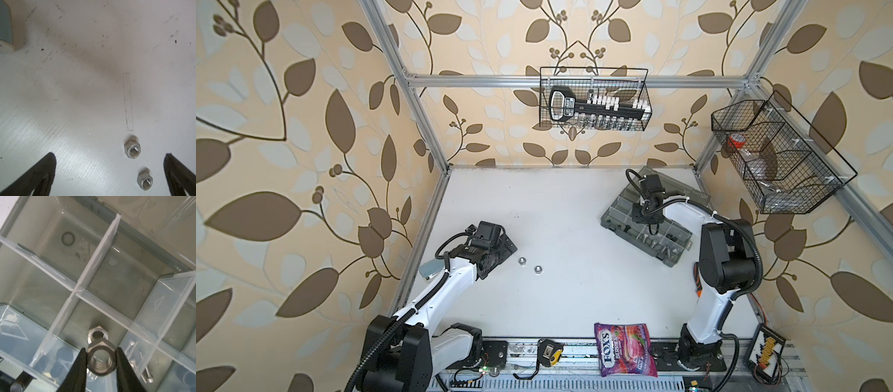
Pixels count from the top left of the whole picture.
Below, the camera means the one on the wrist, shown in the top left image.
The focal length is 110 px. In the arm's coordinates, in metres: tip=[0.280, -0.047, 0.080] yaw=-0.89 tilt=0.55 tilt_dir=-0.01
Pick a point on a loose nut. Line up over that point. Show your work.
Loose nut: at (145, 180)
Where the gripper would land: (91, 132)
Gap right in the image ~ 0.097 m
Gap up in the image ~ -0.095 m
Image right, in the arm's axes = (cos(yaw), sin(yaw)) = (cos(-0.89), sin(-0.89)) = (0.629, -0.777)
Image up, in the arm's axes = (-sin(yaw), cos(yaw)) = (0.777, 0.629)
Move = gap right * image right + gap up * image up = 0.097 * (0.629, -0.777) + (-0.095) * (0.777, 0.629) = (-0.013, -0.135) m
New position = tip + move = (0.280, -0.047) + (-0.013, -0.135) = (0.267, -0.182) m
Distance to move = sqrt((-0.013)**2 + (-0.135)**2) = 0.136 m
Lined up already (within 0.02 m)? 0.136 >= 0.02, so no
